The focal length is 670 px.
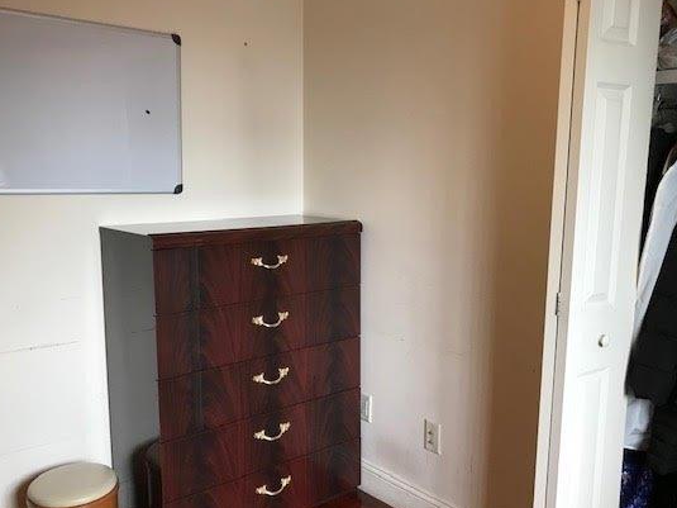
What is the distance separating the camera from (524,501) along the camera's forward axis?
2210mm

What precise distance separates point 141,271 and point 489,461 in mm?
1354

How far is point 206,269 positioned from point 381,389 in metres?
0.92

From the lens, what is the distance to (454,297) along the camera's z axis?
7.78 feet

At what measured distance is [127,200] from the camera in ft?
8.04

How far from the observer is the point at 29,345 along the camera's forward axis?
229 centimetres

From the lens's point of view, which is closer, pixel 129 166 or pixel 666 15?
pixel 666 15

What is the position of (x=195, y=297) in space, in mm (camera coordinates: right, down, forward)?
(-473, 142, 2201)

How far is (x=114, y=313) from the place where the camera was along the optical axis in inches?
93.8

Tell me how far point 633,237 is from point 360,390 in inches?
51.9

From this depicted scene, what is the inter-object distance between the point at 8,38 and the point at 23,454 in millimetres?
1391

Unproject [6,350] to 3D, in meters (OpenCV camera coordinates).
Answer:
(-1.12, 0.32, 2.24)

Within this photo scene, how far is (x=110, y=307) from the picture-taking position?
240cm

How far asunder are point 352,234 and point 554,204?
107cm

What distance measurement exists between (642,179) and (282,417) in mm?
1481

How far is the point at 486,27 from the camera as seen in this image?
2197 millimetres

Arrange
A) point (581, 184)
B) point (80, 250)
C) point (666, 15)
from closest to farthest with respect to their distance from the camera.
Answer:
point (581, 184)
point (666, 15)
point (80, 250)

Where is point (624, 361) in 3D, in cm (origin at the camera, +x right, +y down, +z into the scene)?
(81, 31, 190)

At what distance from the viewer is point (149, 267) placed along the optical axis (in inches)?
83.3

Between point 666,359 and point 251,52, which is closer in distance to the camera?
point 666,359

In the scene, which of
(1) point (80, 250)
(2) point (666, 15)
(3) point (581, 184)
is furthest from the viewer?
(1) point (80, 250)

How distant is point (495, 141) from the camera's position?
2.20 meters

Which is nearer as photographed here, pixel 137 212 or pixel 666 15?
pixel 666 15
